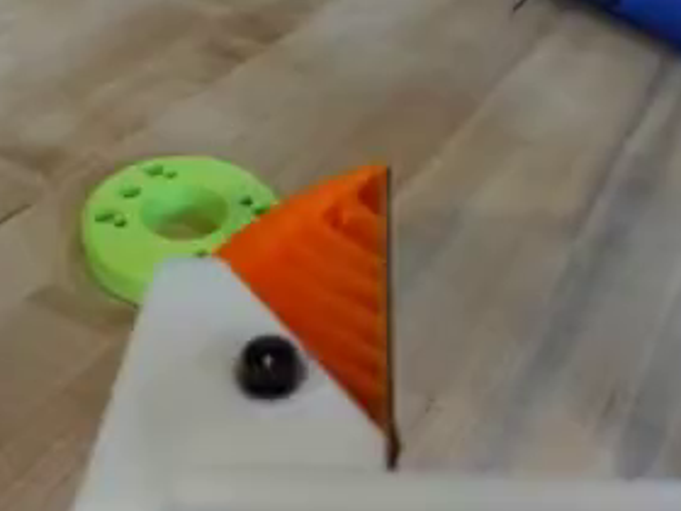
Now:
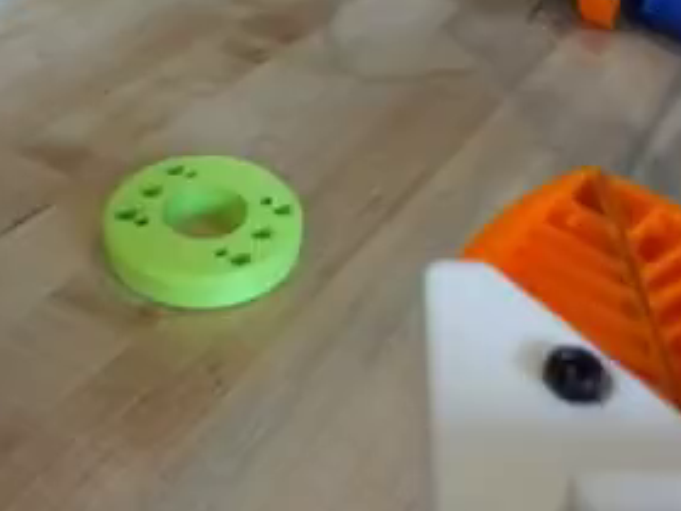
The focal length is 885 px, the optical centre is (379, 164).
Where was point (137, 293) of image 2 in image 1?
[116, 294]
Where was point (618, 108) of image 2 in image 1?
[598, 106]
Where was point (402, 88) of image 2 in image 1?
[382, 87]
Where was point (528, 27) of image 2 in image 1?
[509, 27]
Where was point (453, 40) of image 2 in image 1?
[434, 39]
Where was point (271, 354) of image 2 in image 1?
hidden
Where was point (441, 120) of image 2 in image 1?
[421, 119]
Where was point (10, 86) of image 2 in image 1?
out of view
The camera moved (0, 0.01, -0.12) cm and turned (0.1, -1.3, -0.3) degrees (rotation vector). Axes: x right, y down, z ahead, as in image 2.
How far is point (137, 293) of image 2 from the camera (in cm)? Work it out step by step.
In image 1: (116, 294)
Lens distortion: small
Corrected for the turn = (116, 294) rotated by (-0.1, 1.3, 0.3) degrees = (137, 293)
Parallax in x = 137 - 137 = 0 px, too small to triangulate
Estimated depth ≈ 39.1 cm
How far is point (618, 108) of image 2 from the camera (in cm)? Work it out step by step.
In image 1: (598, 106)
Lens distortion: small
Corrected for the turn = (598, 106) rotated by (-0.1, 1.3, 0.3) degrees = (620, 108)
Parallax in x = 620 - 618 = 2 px, too small to triangulate
Estimated depth ≈ 57.0 cm
